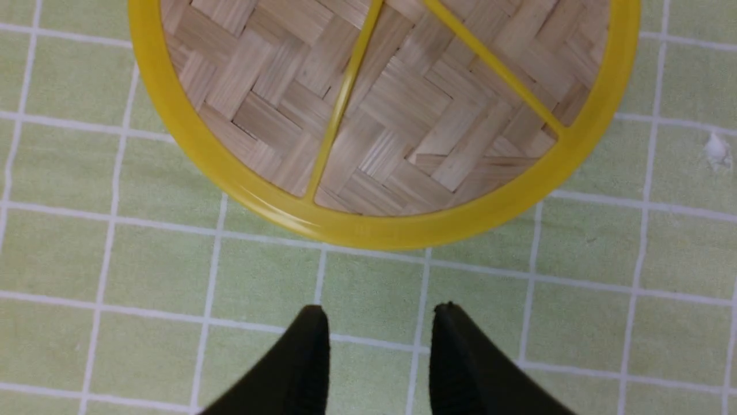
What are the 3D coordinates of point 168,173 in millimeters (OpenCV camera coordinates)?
(-89, -18, 229)

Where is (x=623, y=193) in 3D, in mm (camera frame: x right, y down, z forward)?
(116, -10, 240)

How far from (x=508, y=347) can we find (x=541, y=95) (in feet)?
0.368

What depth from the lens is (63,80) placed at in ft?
0.741

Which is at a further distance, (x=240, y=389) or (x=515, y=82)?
(x=515, y=82)

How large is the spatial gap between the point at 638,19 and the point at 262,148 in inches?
7.00

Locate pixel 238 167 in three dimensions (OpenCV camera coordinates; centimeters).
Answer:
(-5.6, -1.9, 21.7)

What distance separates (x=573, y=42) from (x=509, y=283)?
109 millimetres

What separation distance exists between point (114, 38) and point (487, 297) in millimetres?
200

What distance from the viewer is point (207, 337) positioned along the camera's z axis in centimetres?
22.8

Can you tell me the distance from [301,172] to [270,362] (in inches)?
5.42

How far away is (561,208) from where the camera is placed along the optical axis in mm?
239

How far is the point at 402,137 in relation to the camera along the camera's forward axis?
0.718ft

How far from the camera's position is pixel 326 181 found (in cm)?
21.8

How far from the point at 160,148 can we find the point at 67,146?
0.129ft

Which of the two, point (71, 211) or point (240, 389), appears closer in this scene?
point (240, 389)

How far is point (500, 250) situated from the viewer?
0.237m

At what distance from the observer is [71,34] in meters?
0.226

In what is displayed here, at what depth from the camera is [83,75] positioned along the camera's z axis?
227 millimetres

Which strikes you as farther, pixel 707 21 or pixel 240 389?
pixel 707 21

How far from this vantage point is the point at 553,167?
22.5cm
